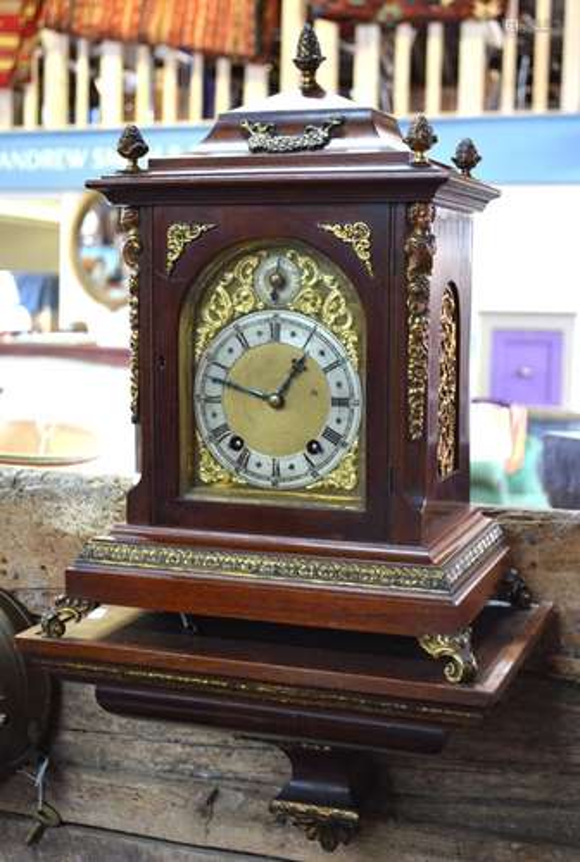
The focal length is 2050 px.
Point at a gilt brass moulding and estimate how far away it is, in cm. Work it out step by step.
Position in the image: (292, 562)
Edges: (78, 559), (492, 552)
Size in pixels = sqrt((492 - 78)**2 + (559 - 552)**2) = 414 px
Actual size ~ 31.0 cm
Depth = focal length * actual size / size in pixels = 2050 * 31.0 / 414 = 153.5 cm
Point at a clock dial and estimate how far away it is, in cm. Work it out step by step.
Position in the image: (277, 399)
Edges: (256, 312), (299, 487)
Size in pixels = sqrt((299 - 256)**2 + (487 - 312)**2) = 180 px
Actual size ~ 13.6 cm
Depth = focal length * actual size / size in pixels = 2050 * 13.6 / 180 = 154.9 cm
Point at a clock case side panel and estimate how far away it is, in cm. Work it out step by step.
Position in the image: (420, 454)
Edges: (427, 543), (437, 206)
Size in pixels = sqrt((437 - 427)**2 + (543 - 206)**2) = 337 px
Actual size ~ 25.3 cm
Depth = focal length * actual size / size in pixels = 2050 * 25.3 / 337 = 153.9 cm
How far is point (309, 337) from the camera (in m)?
1.537
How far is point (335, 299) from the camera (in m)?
1.529
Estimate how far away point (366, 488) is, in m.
1.524
